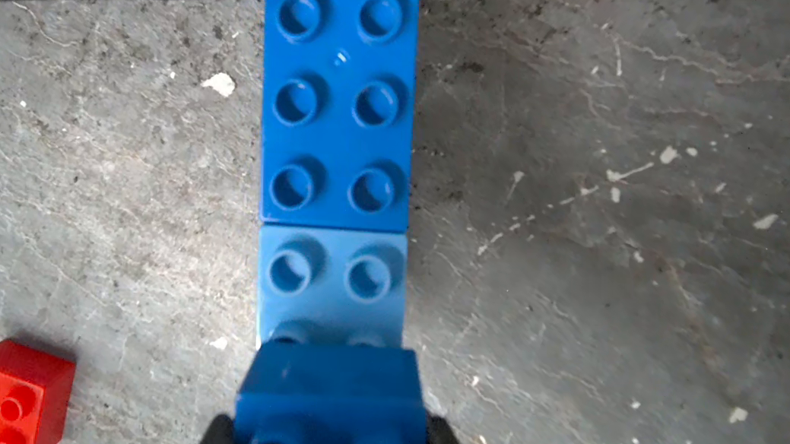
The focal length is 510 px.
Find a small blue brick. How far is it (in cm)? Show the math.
Location: (341, 34)
Opposite edges: (264, 57), (414, 63)
Span in pixels = sqrt((414 - 264)**2 + (63 - 57)**2) = 150 px
Actual span ~ 3.1 cm
Distance from the camera = focal length * actual span / span in pixels = 510 * 3.1 / 150 = 10.5 cm
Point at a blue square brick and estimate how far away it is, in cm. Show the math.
Location: (331, 274)
Opposite edges: (258, 282), (405, 288)
Span in pixels = sqrt((405 - 258)**2 + (288 - 282)**2) = 147 px
Actual span ~ 3.1 cm
Distance from the camera = focal length * actual span / span in pixels = 510 * 3.1 / 147 = 10.8 cm
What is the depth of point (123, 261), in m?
0.196
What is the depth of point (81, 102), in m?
0.194
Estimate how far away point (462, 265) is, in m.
0.181
